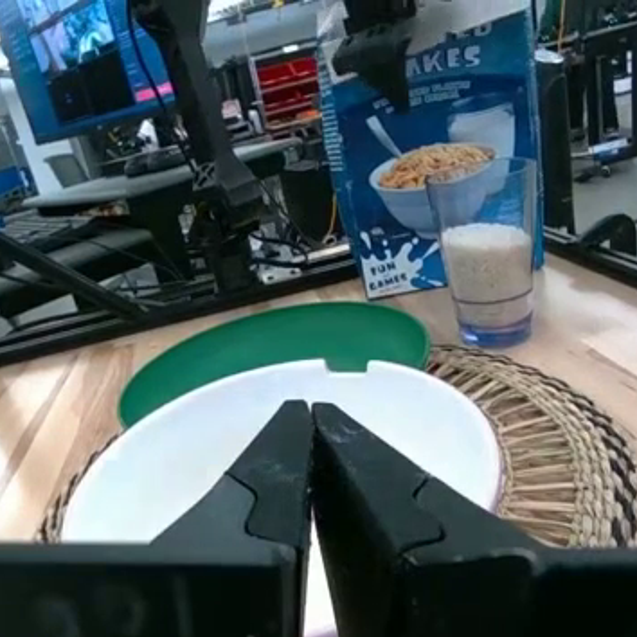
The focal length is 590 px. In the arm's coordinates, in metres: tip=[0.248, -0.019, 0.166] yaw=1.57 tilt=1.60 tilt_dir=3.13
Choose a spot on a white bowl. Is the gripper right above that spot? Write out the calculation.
White bowl: at (161, 468)
Spot straight below the gripper: below the picture
Gap right in the picture ≈ -0.087 m
Gap up in the picture ≈ 0.170 m
Picture right, in the arm's axes = (cos(yaw), sin(yaw)) = (cos(1.57), sin(1.57)) = (0.001, 1.000)
Picture up, in the arm's axes = (-sin(yaw), cos(yaw)) = (-1.000, 0.001)
Move = gap right · picture right + gap up · picture up = -0.087 · (0.001, 1.000) + 0.170 · (-1.000, 0.001) = (-0.170, -0.087) m
Target = tip + move = (0.248, -0.019) + (-0.170, -0.087) = (0.078, -0.106) m
Length of the move = √((-0.170)² + (-0.087)²) = 0.191 m
Lined up (within 0.02 m)? 0.191 ≥ 0.02, so no
